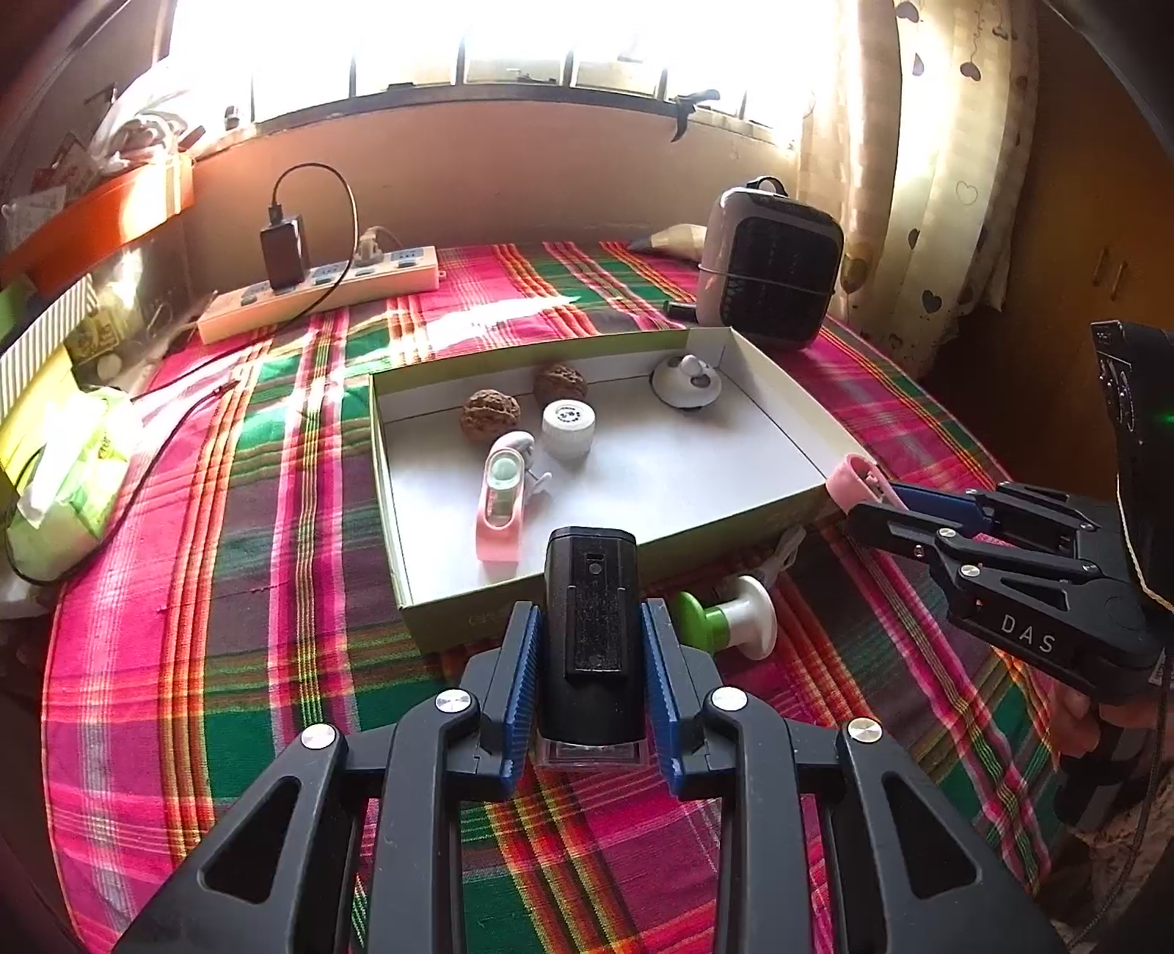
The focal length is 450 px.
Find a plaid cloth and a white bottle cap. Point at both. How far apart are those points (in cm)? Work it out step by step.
Plaid cloth: at (238, 617), depth ≈ 15.2 cm
White bottle cap: at (569, 422), depth ≈ 22.4 cm
Offset in the image plane ≈ 17.1 cm
Depth offset = 22.4 − 15.2 = 7.2 cm
Distance = √(offset in the image plane² + depth offset²) = √(17.1² + 7.2²) = 18.6 cm
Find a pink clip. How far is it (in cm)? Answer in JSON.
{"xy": [858, 481], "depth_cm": 16.5}
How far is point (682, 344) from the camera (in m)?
0.286
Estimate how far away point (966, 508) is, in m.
0.141
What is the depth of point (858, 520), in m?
0.164
